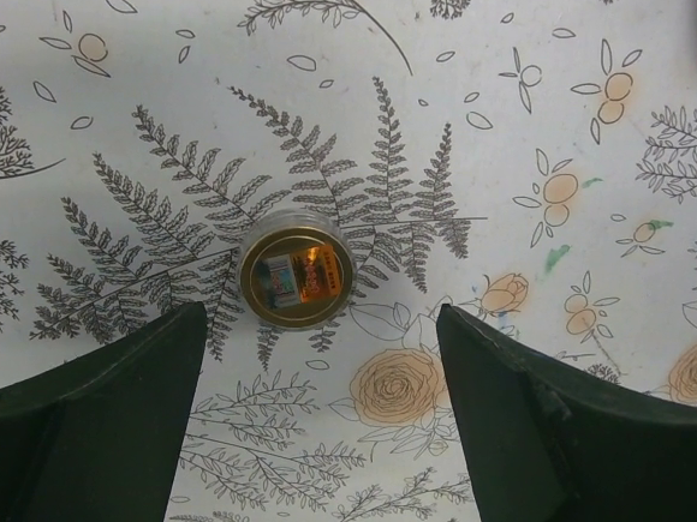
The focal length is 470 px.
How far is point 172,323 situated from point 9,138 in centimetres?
7.6

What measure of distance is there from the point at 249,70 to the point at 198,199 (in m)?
0.043

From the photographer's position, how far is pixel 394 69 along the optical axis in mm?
143

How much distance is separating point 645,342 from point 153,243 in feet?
0.669

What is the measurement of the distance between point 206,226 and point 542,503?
120 mm

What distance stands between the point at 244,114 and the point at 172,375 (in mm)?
78

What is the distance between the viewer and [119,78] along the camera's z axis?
0.429ft

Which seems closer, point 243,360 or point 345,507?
point 243,360

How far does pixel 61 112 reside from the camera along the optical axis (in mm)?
131

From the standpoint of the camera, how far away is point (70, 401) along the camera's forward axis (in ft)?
0.234

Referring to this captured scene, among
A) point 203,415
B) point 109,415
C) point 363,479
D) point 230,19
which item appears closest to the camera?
point 109,415

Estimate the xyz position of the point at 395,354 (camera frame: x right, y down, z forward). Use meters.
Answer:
(0.019, 0.037, 0.187)

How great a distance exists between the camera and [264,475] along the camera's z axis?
0.202 metres

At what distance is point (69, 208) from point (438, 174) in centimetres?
11.9

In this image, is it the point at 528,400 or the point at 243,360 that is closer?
the point at 528,400

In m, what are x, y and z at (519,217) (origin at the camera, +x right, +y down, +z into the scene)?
(0.061, -0.016, 0.171)

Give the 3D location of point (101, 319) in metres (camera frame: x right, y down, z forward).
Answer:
(-0.086, 0.021, 0.160)

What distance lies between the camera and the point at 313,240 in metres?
0.148

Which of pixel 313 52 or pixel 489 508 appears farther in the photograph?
pixel 313 52

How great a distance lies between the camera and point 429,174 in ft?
0.521

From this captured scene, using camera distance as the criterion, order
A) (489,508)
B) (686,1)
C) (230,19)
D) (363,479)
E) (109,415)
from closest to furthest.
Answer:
1. (109,415)
2. (489,508)
3. (230,19)
4. (686,1)
5. (363,479)

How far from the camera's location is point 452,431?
0.688 feet

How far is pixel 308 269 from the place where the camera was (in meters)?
0.150
